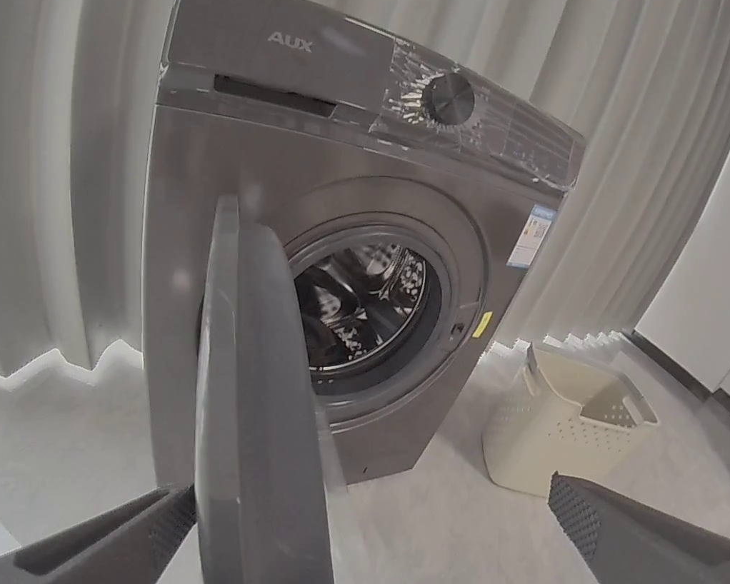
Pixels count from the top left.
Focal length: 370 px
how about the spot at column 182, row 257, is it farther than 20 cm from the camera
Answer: Yes.
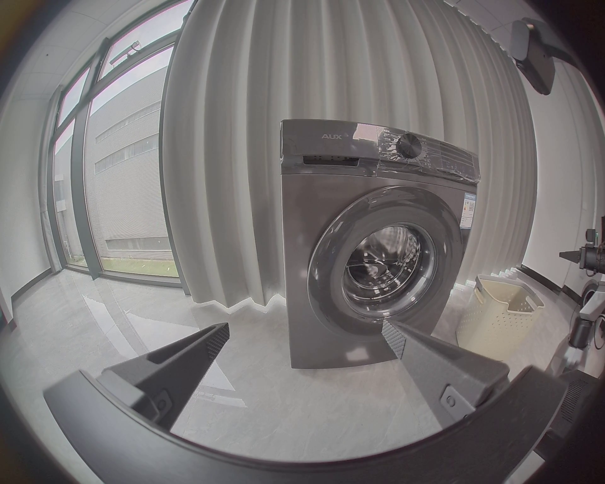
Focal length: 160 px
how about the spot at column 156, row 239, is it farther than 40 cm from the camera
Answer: Yes.
